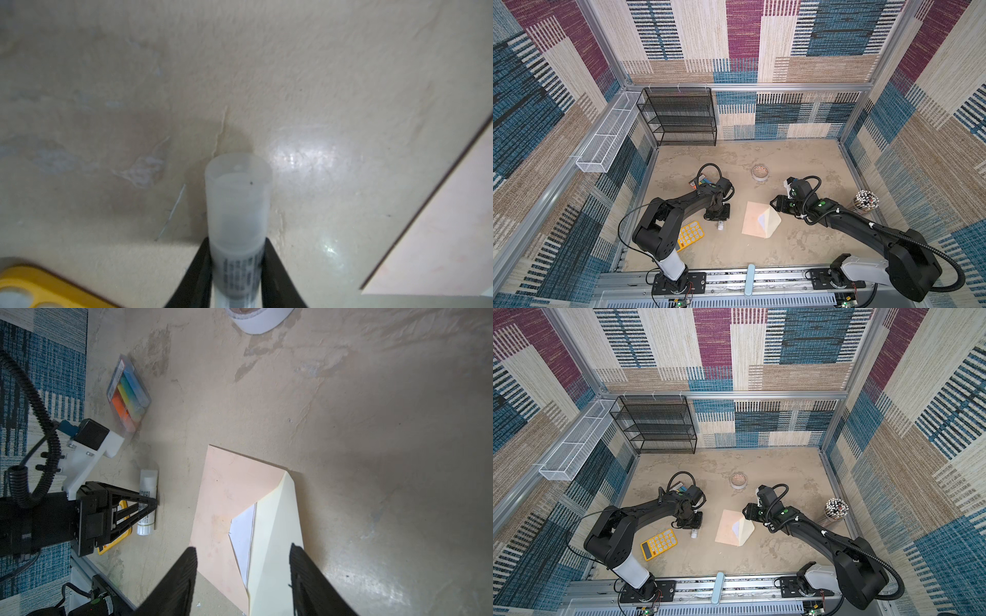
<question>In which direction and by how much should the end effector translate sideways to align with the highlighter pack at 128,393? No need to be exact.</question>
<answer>0.22 meters to the left</answer>
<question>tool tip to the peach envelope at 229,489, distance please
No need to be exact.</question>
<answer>0.12 meters</answer>
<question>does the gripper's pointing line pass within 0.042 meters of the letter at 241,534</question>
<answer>no</answer>
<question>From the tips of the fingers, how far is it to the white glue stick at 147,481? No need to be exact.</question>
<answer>0.25 meters</answer>
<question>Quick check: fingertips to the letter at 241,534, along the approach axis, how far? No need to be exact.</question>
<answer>0.08 meters</answer>
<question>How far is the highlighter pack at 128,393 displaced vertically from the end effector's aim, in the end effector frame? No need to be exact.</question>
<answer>0.04 meters up</answer>
